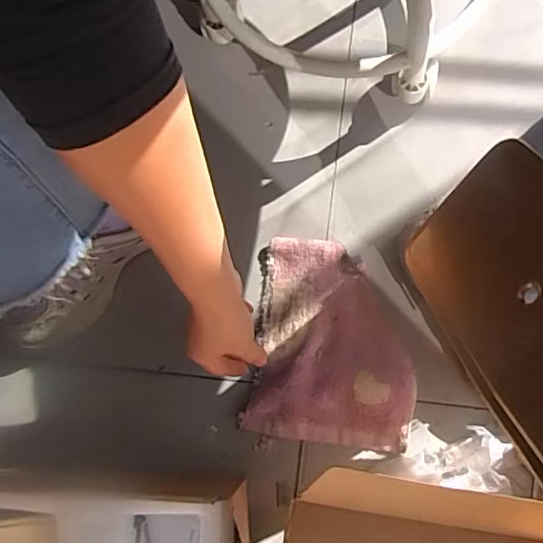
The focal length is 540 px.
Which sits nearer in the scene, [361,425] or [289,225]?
[361,425]

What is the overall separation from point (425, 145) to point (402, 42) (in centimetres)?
15.1

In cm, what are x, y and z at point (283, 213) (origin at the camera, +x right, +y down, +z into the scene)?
(1.5, -6.6, 61.9)

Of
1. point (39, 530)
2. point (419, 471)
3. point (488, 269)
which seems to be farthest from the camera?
point (39, 530)

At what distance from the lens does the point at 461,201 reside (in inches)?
9.45

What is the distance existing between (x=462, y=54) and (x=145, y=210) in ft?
1.532

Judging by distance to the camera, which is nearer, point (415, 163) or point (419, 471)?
point (419, 471)

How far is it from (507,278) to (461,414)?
14.74 inches

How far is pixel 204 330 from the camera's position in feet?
1.438

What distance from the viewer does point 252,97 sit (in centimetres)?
65.5

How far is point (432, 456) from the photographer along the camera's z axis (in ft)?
1.726

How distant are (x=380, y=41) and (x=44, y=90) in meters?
0.476

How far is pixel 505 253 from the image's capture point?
21.6cm

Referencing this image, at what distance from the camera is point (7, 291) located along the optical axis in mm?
479

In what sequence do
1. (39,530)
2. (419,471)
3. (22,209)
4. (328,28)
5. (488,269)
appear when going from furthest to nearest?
(328,28), (39,530), (419,471), (22,209), (488,269)

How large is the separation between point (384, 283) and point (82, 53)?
1.305 ft

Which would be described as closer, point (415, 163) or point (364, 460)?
point (364, 460)

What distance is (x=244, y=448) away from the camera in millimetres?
572

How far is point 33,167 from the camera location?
433 mm

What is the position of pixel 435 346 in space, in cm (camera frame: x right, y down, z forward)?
(18.1, 8.2, 57.1)

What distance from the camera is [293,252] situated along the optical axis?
1.969 feet

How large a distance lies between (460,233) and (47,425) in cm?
53.6

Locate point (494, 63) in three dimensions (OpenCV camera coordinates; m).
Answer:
(0.263, -0.245, 0.612)
